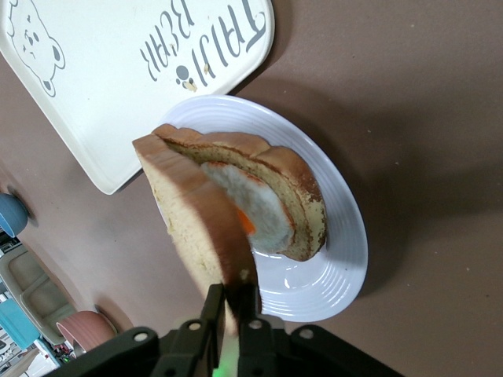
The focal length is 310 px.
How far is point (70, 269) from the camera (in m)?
0.885
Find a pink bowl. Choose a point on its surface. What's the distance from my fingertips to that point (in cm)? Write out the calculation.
Where the fingertips would meet: pixel (233, 300), depth ≈ 16.4 cm
Pink bowl: pixel (88, 327), depth ≈ 86.3 cm
Forward = object depth - fingertip depth = 86.3 - 16.4 = 69.9 cm
Right of the fingertips ≈ -46.1 cm
Down from the fingertips ≈ 33.6 cm
Total distance = √(forward² + right² + down²) = √(69.9² + (-46.1)² + 33.6²) = 90.2 cm
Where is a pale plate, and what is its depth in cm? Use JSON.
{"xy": [310, 290], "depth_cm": 25.8}
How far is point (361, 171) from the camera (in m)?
0.213
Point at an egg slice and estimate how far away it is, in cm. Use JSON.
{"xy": [266, 221], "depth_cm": 21.8}
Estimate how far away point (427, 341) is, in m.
0.251
